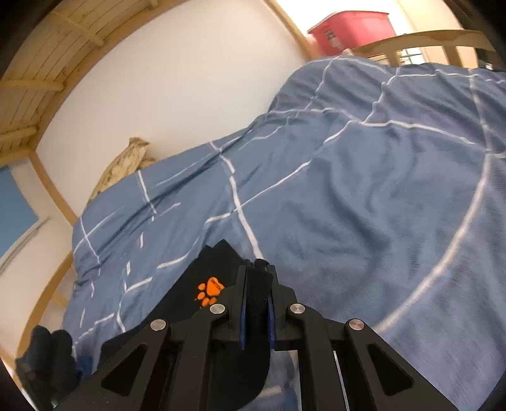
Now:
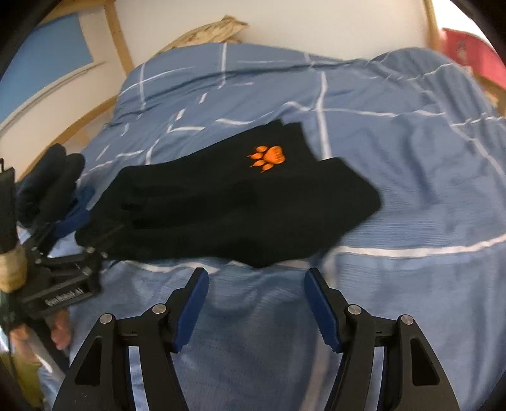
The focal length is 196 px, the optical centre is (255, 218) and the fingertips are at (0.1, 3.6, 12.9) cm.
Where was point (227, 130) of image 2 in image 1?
[171, 274]
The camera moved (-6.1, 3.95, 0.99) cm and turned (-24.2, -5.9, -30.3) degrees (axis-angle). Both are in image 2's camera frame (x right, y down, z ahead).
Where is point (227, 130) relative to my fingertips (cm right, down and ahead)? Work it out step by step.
Same point in image 1: (171, 274)
Lens distortion: too large to triangulate
Depth ≈ 30.9 cm
Right of the camera ≈ -4.7 cm
Down from the camera ≈ -15.0 cm
From the fingertips = (right, down, depth) − fingertips = (-4.7, -15.0, 30.9) − (0.1, 3.6, 12.9) = (-4.8, -18.6, 18.0) cm
Is that point where the fingertips would close? no
